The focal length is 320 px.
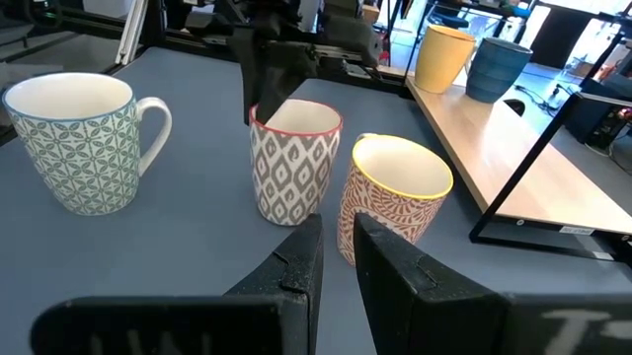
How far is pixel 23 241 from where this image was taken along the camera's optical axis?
253mm

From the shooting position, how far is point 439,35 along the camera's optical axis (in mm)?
559

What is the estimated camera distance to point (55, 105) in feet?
0.852

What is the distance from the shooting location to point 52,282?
233 millimetres

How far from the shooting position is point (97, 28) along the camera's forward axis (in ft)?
2.069

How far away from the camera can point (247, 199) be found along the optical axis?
0.340 meters

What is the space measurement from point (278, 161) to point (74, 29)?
63.7 centimetres

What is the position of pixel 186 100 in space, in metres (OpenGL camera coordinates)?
(-0.196, 0.119, -0.486)

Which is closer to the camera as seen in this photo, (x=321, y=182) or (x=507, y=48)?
(x=321, y=182)

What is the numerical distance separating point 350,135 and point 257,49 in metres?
0.240

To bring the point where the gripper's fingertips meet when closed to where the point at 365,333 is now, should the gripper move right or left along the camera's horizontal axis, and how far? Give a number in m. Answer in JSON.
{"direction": "right", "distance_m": 0.029}

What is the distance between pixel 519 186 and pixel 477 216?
6.1cm

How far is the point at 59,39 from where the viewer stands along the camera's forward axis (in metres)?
0.580

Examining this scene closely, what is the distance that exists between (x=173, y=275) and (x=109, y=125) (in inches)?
4.95

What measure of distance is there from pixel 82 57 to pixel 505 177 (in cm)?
68.5

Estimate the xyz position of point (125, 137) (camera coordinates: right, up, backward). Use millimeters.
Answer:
(-154, 34, -260)

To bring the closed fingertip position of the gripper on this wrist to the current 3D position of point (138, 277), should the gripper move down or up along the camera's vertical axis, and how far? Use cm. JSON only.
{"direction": "down", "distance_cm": 5.9}

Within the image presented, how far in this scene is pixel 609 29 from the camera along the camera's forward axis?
2.892 metres

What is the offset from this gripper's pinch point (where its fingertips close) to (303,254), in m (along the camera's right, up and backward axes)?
(-0.013, 0.001, 0.035)

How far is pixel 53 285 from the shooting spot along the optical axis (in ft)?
0.759

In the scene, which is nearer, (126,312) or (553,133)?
(126,312)

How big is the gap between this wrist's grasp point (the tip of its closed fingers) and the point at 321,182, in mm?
179

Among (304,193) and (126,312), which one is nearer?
(126,312)

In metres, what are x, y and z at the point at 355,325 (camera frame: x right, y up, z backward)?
(0.031, -0.116, -0.252)

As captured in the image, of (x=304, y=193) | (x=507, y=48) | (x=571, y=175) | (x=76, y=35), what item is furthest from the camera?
(x=76, y=35)

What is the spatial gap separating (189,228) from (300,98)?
345 mm

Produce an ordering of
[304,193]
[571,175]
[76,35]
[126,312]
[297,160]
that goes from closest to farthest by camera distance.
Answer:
[126,312] → [297,160] → [304,193] → [571,175] → [76,35]
